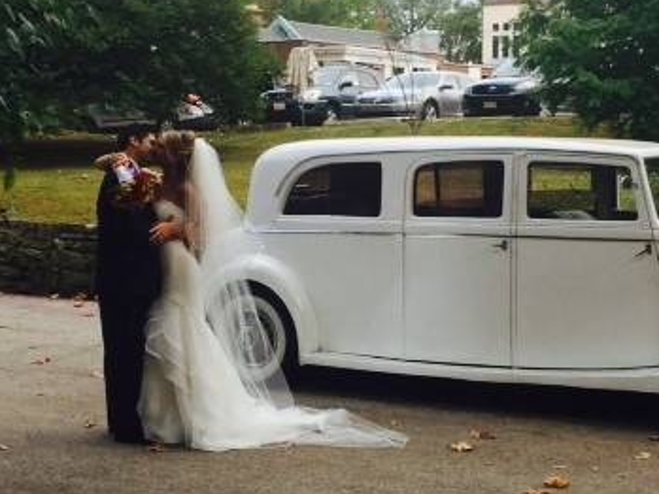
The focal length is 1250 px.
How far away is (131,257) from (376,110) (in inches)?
1286

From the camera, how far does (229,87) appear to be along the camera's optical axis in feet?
91.3

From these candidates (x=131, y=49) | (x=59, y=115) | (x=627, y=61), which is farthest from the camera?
(x=131, y=49)

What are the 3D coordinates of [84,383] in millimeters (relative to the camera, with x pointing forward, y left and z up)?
(9884, 1890, -1056)

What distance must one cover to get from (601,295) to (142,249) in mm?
2923

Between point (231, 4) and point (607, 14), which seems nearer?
point (607, 14)

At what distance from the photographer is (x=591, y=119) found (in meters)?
21.1

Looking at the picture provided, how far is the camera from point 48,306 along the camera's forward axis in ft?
45.8

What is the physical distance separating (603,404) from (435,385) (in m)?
1.34

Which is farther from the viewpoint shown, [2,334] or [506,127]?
[506,127]

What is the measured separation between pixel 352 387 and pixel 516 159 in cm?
229

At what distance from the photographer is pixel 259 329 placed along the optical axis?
907 centimetres

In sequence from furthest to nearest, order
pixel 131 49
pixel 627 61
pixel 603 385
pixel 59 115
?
pixel 131 49 → pixel 627 61 → pixel 603 385 → pixel 59 115

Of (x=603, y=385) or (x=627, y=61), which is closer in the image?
(x=603, y=385)

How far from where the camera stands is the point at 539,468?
7145 millimetres

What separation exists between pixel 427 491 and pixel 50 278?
29.0 ft

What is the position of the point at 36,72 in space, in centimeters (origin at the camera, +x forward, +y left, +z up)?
(331, 76, 46)

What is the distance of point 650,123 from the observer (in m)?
20.7

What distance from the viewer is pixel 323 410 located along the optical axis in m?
8.70

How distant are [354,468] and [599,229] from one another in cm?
228

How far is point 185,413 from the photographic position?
7.81 meters

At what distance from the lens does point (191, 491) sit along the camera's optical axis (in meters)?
6.79

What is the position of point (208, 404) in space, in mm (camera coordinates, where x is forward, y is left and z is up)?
(7872, 743, -975)
